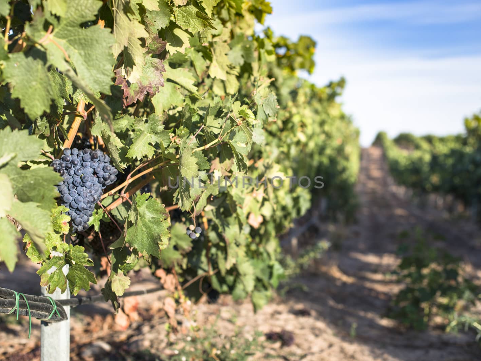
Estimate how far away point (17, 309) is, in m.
1.415
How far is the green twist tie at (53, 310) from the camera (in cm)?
159.2
